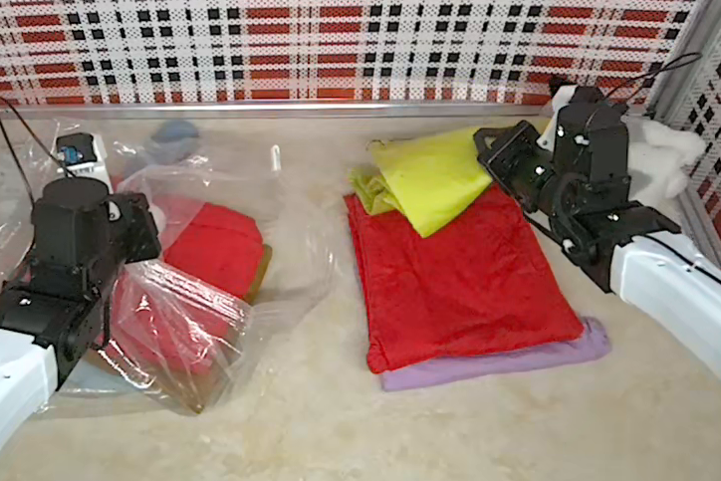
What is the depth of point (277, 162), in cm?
90.7
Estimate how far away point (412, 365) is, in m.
0.904
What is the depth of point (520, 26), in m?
1.179
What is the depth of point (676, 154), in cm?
102.3
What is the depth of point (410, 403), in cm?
90.8
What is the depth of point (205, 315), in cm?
81.2
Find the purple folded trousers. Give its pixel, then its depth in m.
(422, 375), 0.909 m
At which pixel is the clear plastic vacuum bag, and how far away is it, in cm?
(246, 265), 97.2 cm
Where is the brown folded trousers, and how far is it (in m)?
(197, 394), 0.831 m
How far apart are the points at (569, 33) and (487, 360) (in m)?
0.574
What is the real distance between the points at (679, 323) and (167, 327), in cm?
50.4
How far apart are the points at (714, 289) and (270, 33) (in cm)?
78.4
